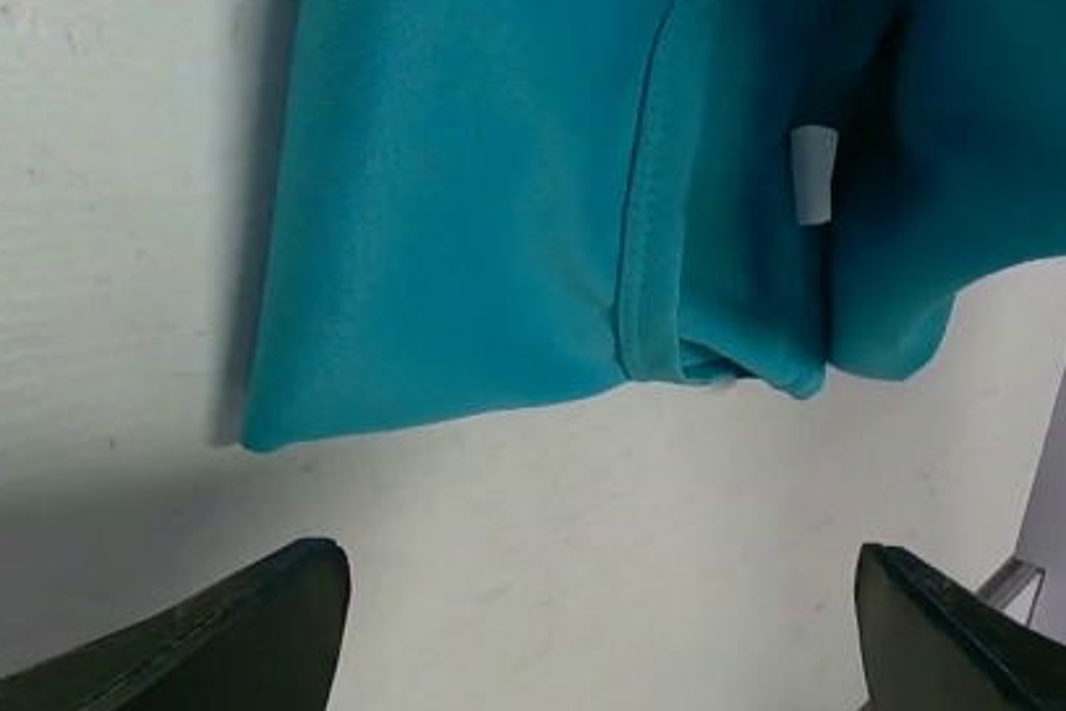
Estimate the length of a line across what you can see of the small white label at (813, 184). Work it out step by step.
Real size ≈ 2.6 cm
Edge pixels: (813, 126), (813, 226)
Size in the image = 226 − 126 = 100 px
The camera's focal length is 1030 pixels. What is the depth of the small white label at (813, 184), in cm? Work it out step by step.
Depth = focal length × real size / size in the image = 1030 × 2.6 / 100 = 26.8 cm
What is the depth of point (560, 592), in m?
0.30
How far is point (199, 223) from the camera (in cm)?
17.5
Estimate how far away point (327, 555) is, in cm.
14.4
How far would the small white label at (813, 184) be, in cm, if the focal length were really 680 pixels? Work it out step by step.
Depth = focal length × real size / size in the image = 680 × 2.6 / 100 = 17.7 cm
